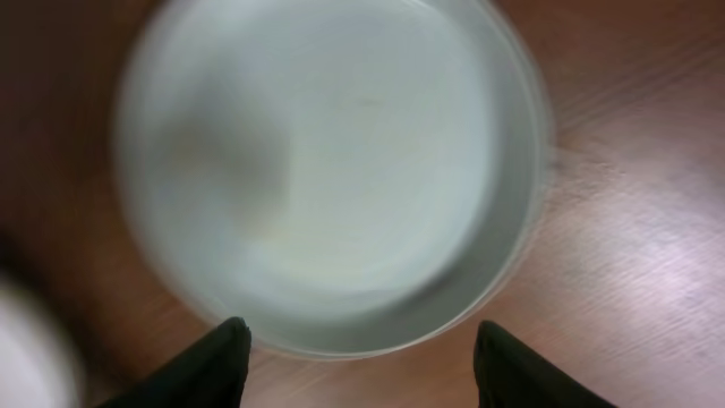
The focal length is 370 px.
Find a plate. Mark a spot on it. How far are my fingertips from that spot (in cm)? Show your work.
Where the fingertips would meet: pixel (358, 337), depth ≈ 9.5 cm
Plate: pixel (329, 170), depth ≈ 18.6 cm
Forward = object depth − fingertip depth = 18.6 − 9.5 = 9.1 cm
Right of the fingertips ≈ -1.5 cm
Down from the fingertips ≈ -5.1 cm
Straight-line distance = √(forward² + right² + down²) = √(9.1² + (-1.5)² + (-5.1)²) = 10.5 cm
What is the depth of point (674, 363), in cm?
20.2
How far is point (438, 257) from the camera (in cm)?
19.2
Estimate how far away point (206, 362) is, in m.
0.072
